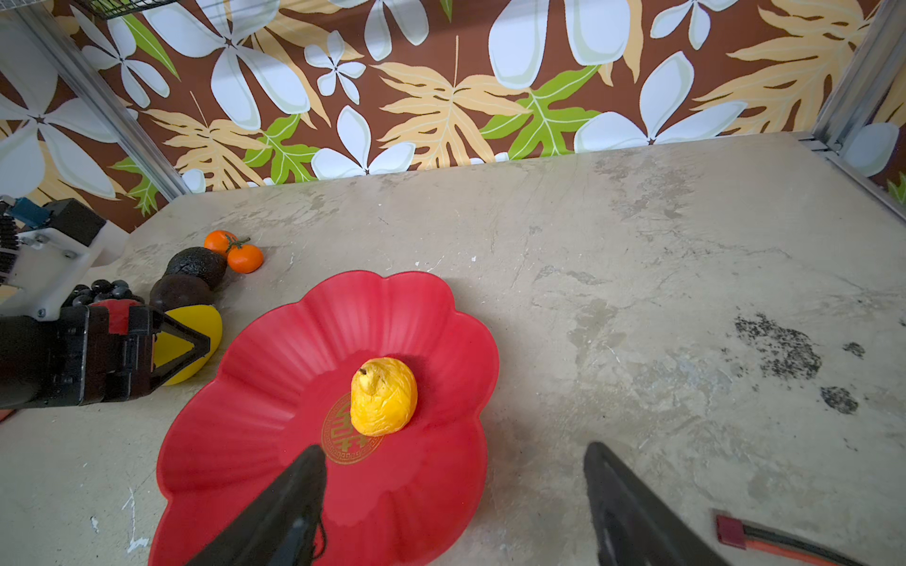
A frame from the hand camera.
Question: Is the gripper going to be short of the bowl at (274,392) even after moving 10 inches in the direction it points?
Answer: no

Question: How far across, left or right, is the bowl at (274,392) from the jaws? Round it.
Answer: 6 inches to the left

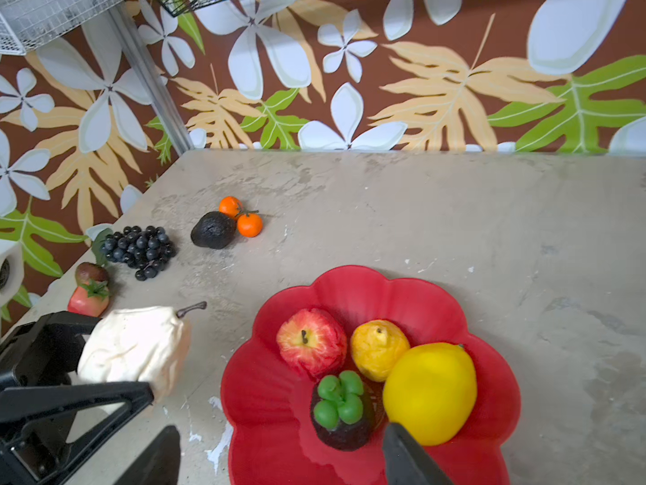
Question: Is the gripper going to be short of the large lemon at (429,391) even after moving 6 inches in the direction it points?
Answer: no

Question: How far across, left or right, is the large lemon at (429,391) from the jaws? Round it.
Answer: 5 inches to the right

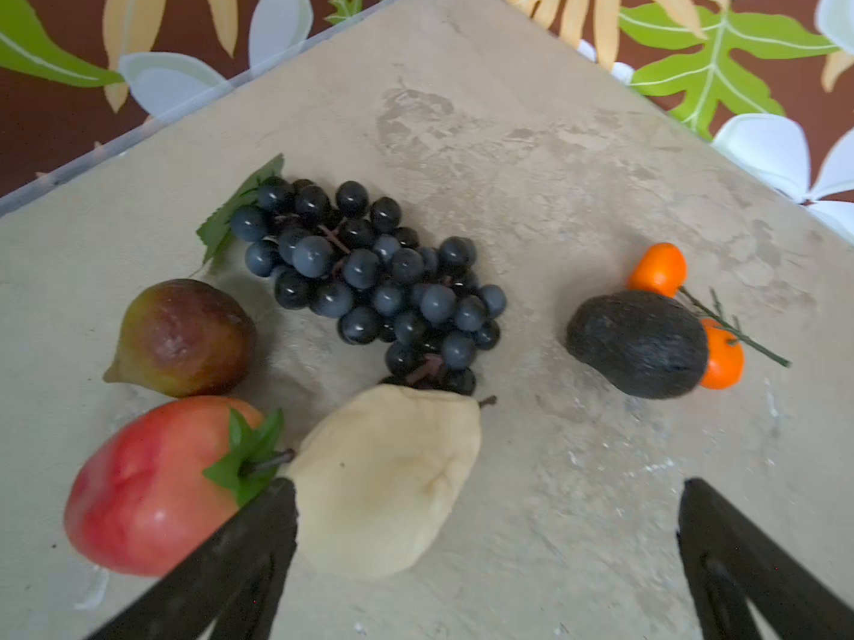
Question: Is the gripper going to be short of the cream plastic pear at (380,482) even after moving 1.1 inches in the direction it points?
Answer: yes

